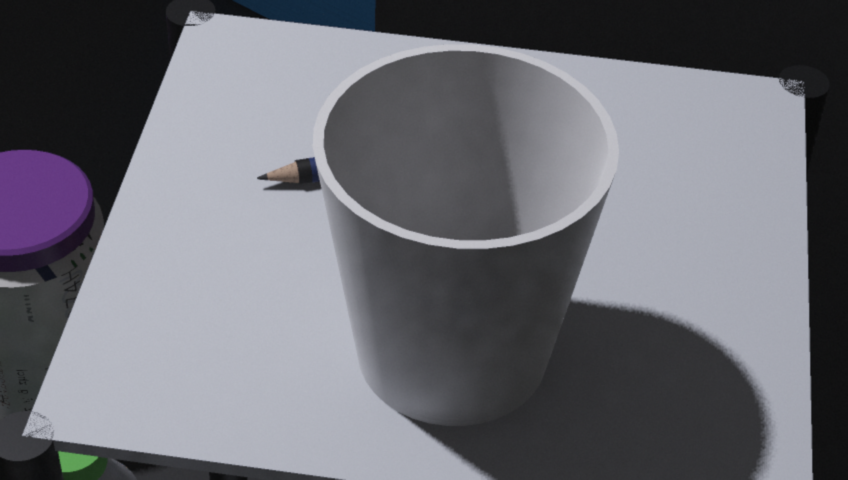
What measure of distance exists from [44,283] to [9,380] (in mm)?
73

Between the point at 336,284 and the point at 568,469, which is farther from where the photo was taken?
the point at 336,284

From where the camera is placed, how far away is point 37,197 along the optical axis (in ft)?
2.691

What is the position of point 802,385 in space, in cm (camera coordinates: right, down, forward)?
(11.9, 4.6, 53.9)

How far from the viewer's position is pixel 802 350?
21.63 inches

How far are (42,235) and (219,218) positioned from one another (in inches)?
9.61

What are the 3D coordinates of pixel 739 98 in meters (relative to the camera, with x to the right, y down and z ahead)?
(0.117, -0.053, 0.637)

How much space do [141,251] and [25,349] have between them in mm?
288

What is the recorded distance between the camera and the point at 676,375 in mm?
540

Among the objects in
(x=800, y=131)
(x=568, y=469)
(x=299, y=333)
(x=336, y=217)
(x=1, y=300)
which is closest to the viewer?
(x=336, y=217)

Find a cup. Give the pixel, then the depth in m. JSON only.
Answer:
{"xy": [461, 180], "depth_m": 0.537}

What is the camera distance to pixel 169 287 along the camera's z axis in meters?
0.560

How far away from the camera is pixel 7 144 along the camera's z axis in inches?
89.30

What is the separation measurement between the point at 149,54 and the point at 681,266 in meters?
1.915

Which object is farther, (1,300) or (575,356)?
(1,300)

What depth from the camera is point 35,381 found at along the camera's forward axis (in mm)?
854

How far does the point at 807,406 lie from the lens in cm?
53.3

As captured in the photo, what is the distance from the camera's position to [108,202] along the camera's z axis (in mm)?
2196
